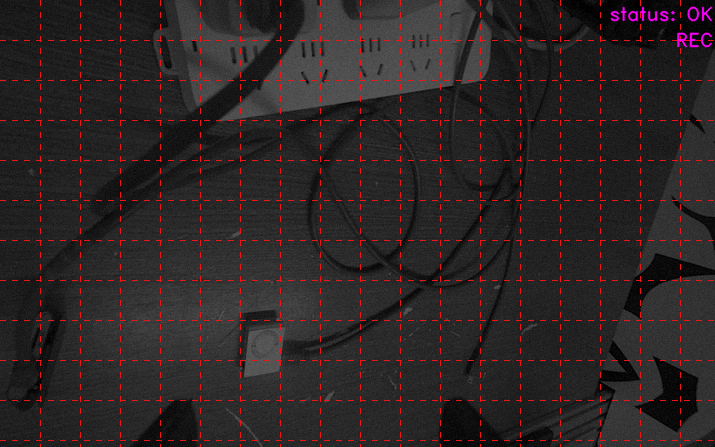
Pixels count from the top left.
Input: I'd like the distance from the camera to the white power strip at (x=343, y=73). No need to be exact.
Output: 0.22 m
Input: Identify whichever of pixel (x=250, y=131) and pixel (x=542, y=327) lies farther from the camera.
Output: pixel (x=542, y=327)
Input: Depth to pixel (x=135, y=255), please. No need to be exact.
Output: 0.20 m
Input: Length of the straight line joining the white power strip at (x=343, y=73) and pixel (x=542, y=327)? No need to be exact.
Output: 0.46 m
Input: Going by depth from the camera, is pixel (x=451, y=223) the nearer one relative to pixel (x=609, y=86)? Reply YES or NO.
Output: YES
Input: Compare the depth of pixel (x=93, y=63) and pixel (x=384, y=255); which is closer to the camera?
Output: pixel (x=93, y=63)
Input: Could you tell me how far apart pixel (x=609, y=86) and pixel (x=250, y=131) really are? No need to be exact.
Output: 0.45 m
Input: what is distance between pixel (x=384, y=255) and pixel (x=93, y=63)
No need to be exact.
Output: 0.25 m
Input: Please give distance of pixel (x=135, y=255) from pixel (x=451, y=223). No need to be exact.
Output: 0.28 m
